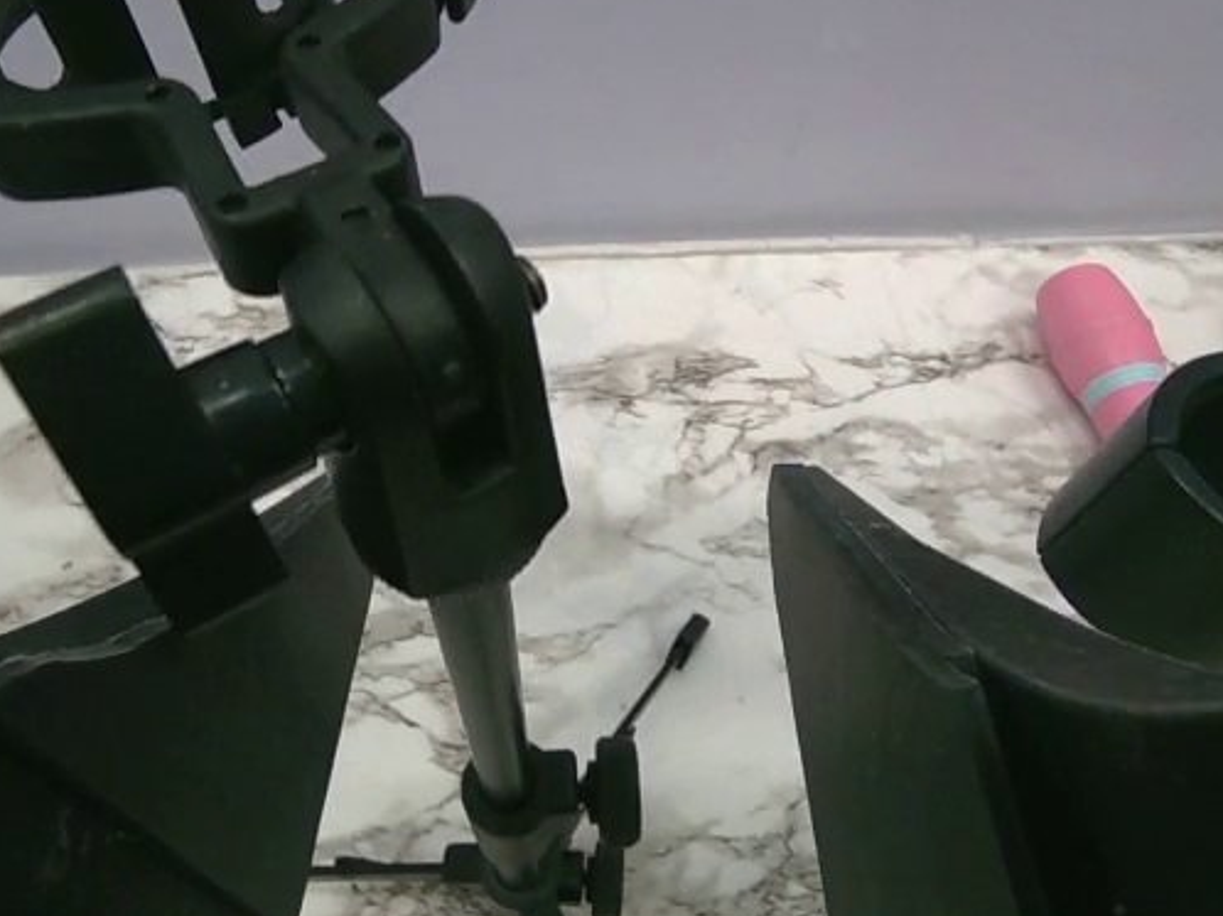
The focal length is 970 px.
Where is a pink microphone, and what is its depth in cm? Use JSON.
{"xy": [1098, 340], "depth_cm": 43.0}
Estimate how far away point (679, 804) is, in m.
0.338
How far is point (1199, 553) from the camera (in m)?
0.150
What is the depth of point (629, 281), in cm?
49.0
